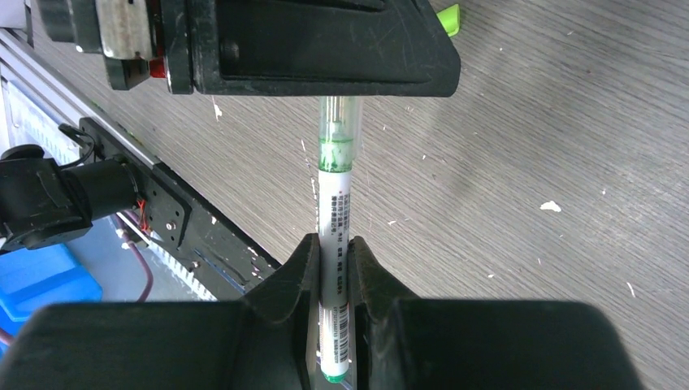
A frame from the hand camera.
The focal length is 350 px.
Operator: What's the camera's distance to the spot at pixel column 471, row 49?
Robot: 20.6 centimetres
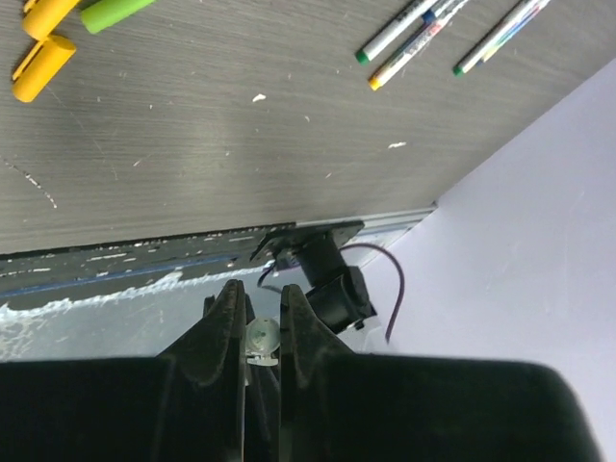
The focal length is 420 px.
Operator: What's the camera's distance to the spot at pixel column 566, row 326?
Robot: 68.0 centimetres
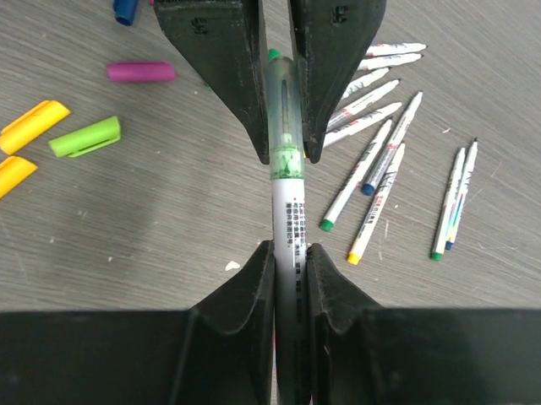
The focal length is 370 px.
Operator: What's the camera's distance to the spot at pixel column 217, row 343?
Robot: 4.4 centimetres
